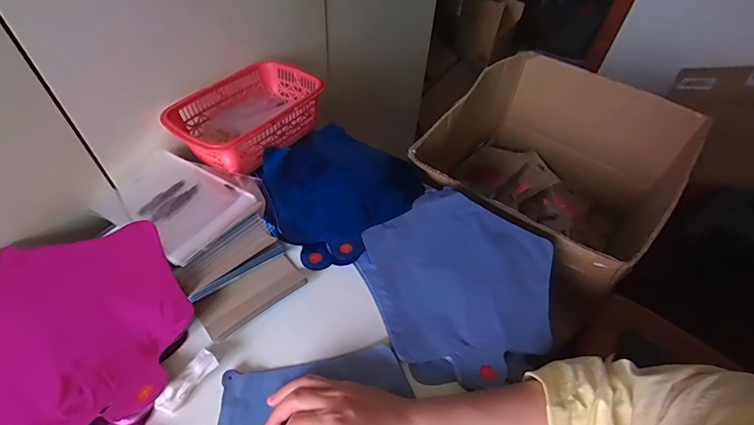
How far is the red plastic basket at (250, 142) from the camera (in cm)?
58.4
